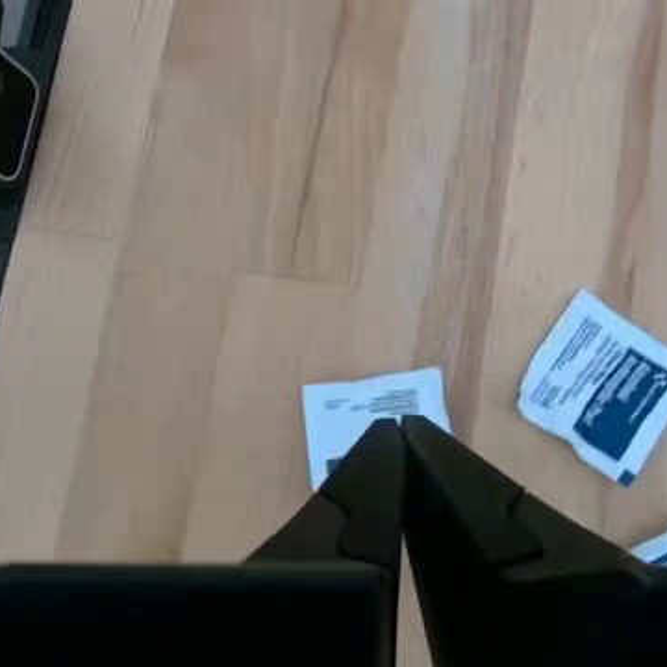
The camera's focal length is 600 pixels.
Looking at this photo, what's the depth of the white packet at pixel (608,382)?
Around 19.9 cm
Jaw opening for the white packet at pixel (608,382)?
Around 4.7 cm
